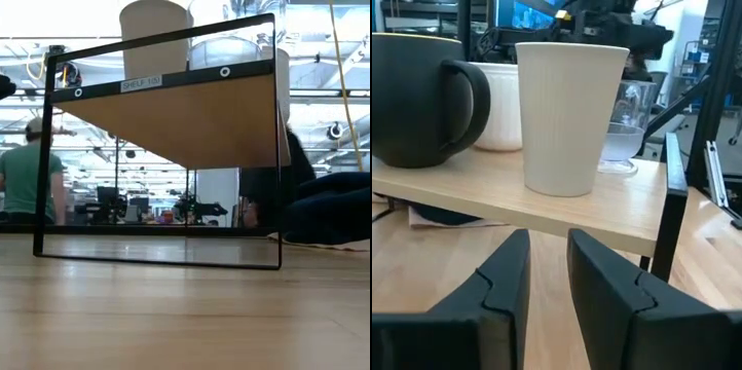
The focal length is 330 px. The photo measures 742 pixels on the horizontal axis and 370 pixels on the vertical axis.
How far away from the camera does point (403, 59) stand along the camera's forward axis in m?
0.24

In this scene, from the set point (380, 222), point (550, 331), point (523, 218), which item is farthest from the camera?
point (380, 222)

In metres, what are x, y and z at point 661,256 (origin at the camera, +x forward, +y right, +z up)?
(0.202, 0.060, -0.042)

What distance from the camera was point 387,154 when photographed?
0.881 feet

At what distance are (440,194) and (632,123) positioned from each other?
20.0 centimetres

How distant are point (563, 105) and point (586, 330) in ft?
0.54

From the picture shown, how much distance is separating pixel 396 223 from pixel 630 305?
1.653ft

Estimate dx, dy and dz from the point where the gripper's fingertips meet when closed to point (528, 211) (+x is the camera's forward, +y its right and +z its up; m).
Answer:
(0.115, -0.017, 0.002)

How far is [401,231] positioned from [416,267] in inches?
3.93

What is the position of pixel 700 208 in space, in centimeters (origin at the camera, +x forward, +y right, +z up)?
(69.2, 28.0, -4.6)

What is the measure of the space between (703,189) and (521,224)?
674 millimetres

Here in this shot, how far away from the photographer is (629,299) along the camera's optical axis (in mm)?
64

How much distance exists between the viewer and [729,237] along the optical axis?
0.58 metres

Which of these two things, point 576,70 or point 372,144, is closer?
point 576,70

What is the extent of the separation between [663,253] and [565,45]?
13.8 cm

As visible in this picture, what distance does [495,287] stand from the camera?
66mm

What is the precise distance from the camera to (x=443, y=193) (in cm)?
24.0

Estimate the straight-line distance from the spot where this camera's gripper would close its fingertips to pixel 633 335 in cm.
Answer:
5.2

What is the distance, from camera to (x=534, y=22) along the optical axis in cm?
109.5

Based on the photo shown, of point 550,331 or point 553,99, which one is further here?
point 550,331

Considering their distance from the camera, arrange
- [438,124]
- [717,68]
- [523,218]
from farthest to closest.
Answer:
1. [717,68]
2. [438,124]
3. [523,218]

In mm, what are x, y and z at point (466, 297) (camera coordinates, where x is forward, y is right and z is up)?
(61, -17, -21)

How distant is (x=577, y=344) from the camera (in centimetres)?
31.6

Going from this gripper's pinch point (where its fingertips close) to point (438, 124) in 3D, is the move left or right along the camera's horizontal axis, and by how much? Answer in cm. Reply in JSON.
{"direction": "left", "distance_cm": 9.5}

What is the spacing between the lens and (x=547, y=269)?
0.43 m

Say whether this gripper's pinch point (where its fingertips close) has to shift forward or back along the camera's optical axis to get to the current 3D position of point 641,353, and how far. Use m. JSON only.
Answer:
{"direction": "back", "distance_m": 0.052}

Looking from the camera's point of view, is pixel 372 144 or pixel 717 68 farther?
pixel 717 68
